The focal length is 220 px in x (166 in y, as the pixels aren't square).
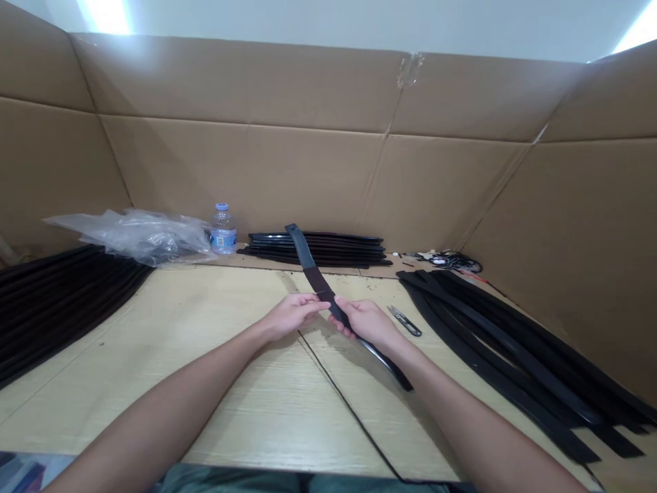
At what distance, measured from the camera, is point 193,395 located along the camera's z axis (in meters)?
0.235

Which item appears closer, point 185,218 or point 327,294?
point 327,294

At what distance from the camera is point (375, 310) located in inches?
13.42

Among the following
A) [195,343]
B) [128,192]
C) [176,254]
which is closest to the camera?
[195,343]

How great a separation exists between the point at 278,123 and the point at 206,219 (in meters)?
0.408

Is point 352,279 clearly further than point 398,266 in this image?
No

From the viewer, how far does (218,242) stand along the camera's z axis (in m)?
0.590

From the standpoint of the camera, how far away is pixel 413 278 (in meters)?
0.615

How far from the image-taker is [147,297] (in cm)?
41.4

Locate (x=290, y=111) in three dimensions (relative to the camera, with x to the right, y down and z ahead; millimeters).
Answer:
(-91, -421, 499)

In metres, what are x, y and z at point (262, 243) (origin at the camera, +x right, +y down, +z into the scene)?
(-0.194, -0.013, 0.614)

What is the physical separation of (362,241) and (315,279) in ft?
1.076

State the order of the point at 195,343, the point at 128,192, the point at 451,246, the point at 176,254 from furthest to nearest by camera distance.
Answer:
the point at 451,246
the point at 128,192
the point at 176,254
the point at 195,343

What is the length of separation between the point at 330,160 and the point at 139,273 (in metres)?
0.611

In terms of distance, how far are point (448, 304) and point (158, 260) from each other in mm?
715

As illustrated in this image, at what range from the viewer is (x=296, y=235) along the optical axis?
17.03 inches

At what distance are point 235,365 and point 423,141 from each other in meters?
0.715

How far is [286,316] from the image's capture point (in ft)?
1.080

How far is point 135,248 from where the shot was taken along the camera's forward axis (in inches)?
18.45

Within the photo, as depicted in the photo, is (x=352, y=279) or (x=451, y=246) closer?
(x=352, y=279)

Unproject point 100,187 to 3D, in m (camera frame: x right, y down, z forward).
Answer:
(-0.689, -0.239, 0.564)

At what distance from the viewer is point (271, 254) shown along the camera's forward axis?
62.3 centimetres

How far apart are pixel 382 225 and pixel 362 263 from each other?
0.594ft
